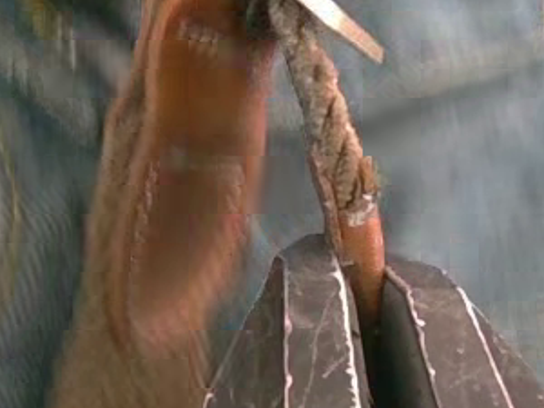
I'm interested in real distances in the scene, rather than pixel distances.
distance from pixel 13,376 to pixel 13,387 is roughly 0.2 cm
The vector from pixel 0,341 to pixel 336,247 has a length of 6.8 cm.
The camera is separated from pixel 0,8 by 14.4 cm.
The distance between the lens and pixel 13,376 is 12.4 cm.
